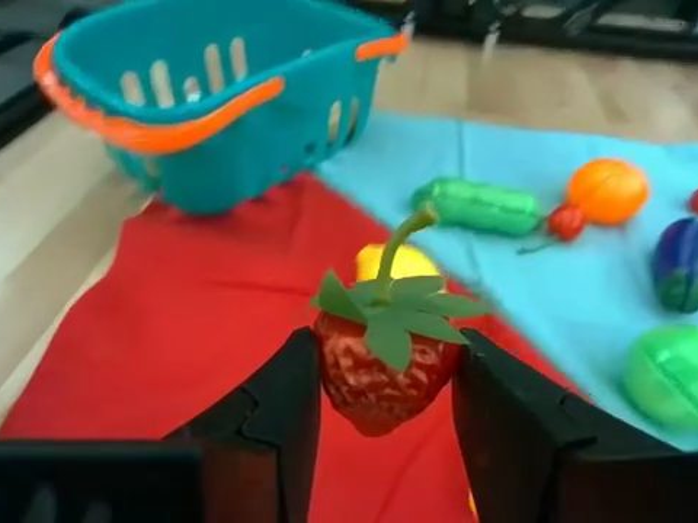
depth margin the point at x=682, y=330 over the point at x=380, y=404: 138 mm
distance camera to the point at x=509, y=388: 73 mm
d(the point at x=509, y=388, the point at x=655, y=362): 189 mm
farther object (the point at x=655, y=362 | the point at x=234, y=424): The point at x=655, y=362
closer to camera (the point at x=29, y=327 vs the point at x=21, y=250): The point at x=29, y=327
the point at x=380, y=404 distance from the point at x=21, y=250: 298 mm
